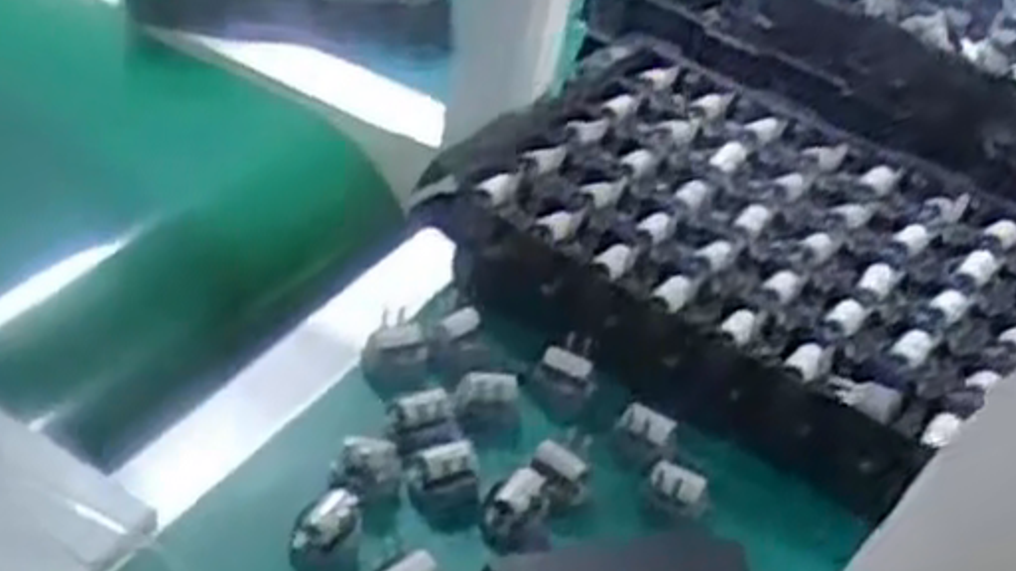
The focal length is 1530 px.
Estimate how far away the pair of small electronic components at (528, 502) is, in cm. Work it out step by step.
Edges: (575, 449), (492, 548)
Physical span ≈ 5.2 cm
Span in the image = √((575 − 492)² + (548 − 449)²) = 129 px
Depth = focal length × physical span / span in the image = 1530 × 5.2 / 129 = 61.7 cm
